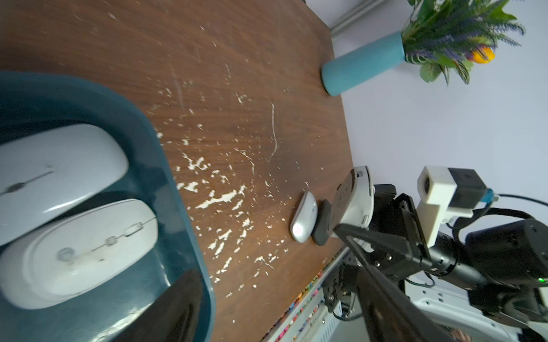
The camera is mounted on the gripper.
Q: How much is the distance from the surface at (310, 222) to the scribbled white mouse near (80, 252) in cm? Tell me briefly.
A: roughly 35.1 centimetres
Q: Check which of the surface at (136, 70) and the scribbled white mouse near (80, 252) is farther from the camera. Tell me briefly.
A: The surface at (136, 70) is more distant.
Q: What depth would a depth sensor at the camera report for the surface at (100, 246) in cm? Tell me briefly.
A: It's 15.6 centimetres away.
Q: I want to know how far the surface at (136, 70) is from the plain white mouse near (56, 171). Measure in cm. Tell me briefly.
A: Straight line: 13.2 centimetres.
